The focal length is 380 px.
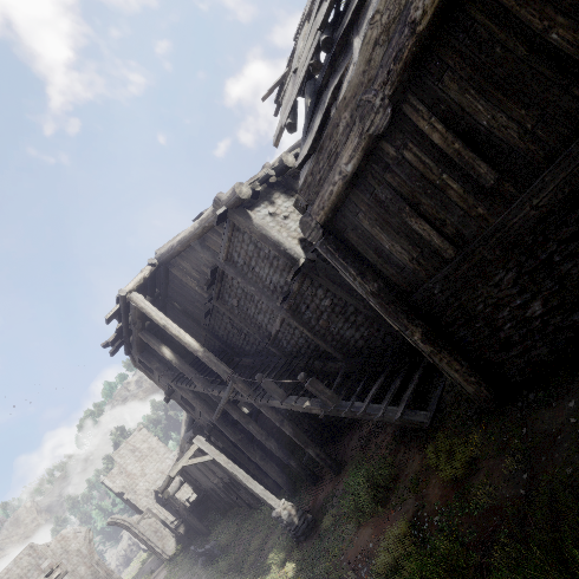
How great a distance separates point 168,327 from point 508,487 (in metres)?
12.1

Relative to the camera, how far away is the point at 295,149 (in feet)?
45.4

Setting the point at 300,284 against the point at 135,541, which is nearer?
the point at 300,284

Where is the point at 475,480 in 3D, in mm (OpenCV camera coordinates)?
(3165, 3254, 6120)

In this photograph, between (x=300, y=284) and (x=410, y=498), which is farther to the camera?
(x=300, y=284)

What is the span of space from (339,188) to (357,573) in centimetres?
766

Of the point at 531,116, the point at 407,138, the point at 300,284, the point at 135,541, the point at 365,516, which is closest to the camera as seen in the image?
the point at 531,116

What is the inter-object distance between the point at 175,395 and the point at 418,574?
15913 mm

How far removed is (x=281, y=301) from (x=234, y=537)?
1568cm

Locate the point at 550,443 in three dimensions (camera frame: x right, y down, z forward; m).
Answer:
(3.73, 2.21, 5.17)

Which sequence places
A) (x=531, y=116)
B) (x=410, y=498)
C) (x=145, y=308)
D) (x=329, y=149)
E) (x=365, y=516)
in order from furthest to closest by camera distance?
(x=145, y=308) > (x=365, y=516) > (x=410, y=498) > (x=329, y=149) > (x=531, y=116)

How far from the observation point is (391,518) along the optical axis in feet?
25.4

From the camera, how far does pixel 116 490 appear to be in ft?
128

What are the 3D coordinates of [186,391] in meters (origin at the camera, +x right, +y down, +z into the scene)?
(-4.88, 4.86, 17.57)

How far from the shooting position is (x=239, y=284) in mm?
13978

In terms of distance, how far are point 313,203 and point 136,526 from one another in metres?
39.8

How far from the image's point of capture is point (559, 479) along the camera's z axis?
4571 millimetres

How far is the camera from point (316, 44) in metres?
6.77

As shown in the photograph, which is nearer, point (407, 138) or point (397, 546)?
point (407, 138)

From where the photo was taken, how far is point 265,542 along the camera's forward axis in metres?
14.9

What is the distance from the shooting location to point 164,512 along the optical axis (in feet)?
119

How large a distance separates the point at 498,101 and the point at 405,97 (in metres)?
1.14

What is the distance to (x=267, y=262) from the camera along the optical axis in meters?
12.3
